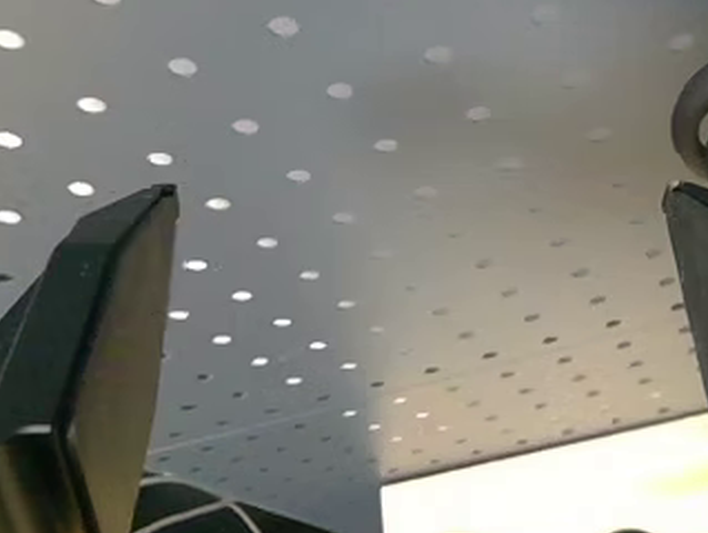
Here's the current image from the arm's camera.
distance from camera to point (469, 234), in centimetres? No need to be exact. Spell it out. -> Twenty-five centimetres.
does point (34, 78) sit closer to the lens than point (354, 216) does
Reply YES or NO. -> YES.
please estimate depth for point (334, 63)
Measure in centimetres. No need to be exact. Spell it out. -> Nineteen centimetres.
